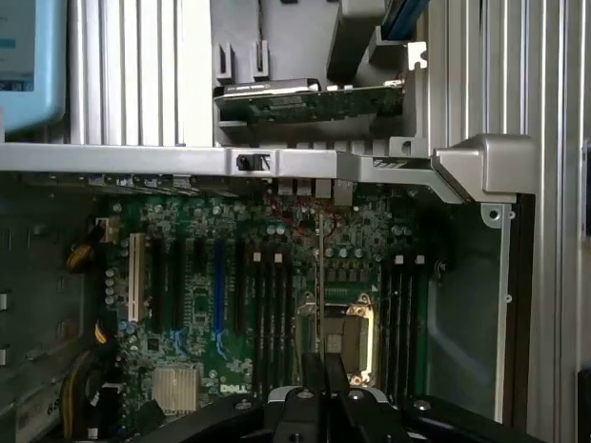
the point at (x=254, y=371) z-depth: 37.4 cm
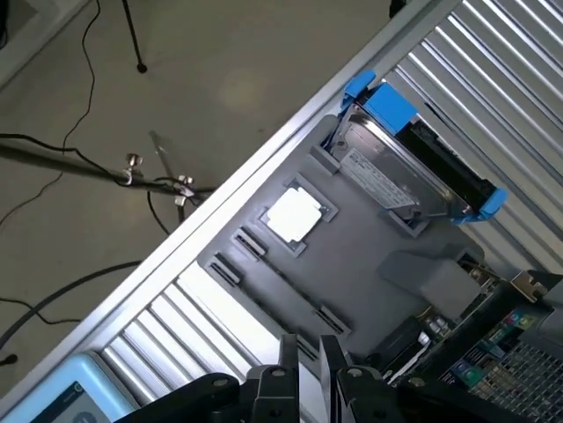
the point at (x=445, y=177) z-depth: 20.2 cm
